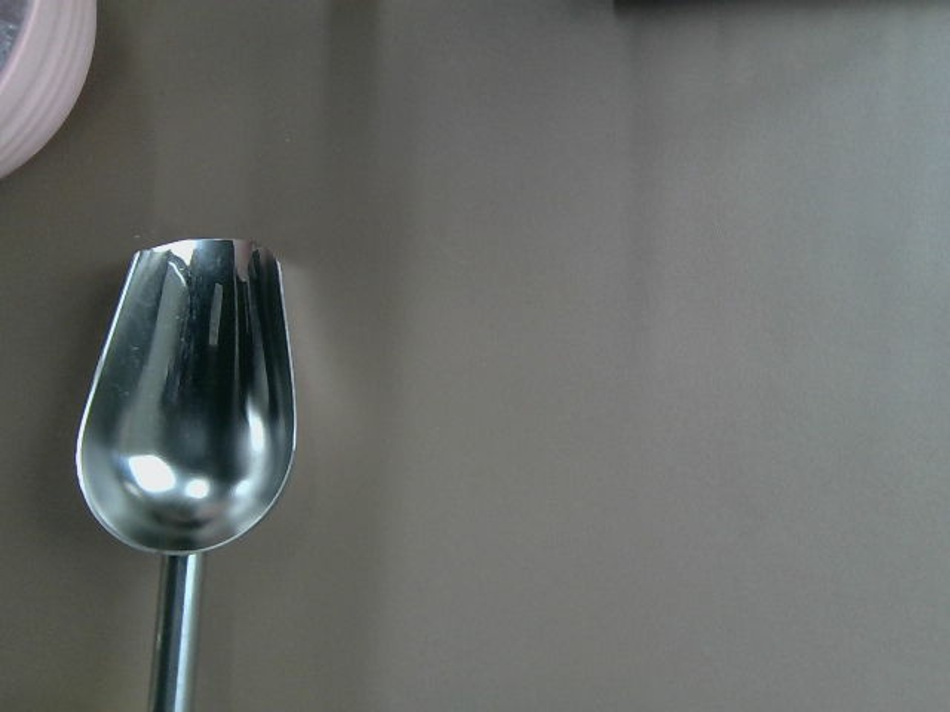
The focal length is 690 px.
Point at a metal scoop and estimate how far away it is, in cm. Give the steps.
Pixel: (184, 401)
Endpoints: (77, 475), (288, 475)
Span in pixels = 288 - 77 = 211 px
True span ≈ 9.0 cm
Depth = focal length * true span / span in pixels = 690 * 9.0 / 211 = 29.4 cm
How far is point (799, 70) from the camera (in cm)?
33.4
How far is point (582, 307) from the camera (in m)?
0.338
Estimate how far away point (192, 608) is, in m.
0.303
